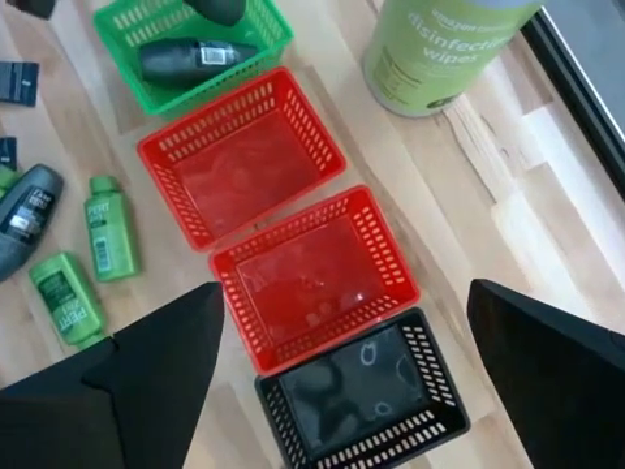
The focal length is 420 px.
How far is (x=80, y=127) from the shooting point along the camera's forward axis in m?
0.422

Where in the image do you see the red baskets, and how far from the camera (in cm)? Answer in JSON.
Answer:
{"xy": [318, 282], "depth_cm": 41.4}

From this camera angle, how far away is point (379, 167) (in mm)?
437

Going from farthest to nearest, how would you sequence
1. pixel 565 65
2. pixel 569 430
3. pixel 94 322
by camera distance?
1. pixel 565 65
2. pixel 94 322
3. pixel 569 430

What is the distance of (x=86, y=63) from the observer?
0.432 m

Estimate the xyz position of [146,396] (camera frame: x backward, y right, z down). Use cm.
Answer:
(-6.7, -2.6, 2.6)

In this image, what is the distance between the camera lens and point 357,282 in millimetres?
416

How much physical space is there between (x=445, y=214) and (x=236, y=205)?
21.2 centimetres

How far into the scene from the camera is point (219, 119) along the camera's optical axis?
1.298 feet

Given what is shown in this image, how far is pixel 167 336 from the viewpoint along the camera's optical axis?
0.075 meters

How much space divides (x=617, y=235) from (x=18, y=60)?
0.645 m

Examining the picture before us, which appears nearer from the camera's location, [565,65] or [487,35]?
[487,35]

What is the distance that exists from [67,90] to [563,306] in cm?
54.9

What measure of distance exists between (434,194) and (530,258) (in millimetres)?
119

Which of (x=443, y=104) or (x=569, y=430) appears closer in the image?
(x=569, y=430)

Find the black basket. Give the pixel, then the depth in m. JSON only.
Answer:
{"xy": [365, 390], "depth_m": 0.402}

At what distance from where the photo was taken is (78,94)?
0.427m

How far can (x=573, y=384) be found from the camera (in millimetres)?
71

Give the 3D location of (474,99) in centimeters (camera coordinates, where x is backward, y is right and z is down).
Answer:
(-45.3, 17.5, -14.5)
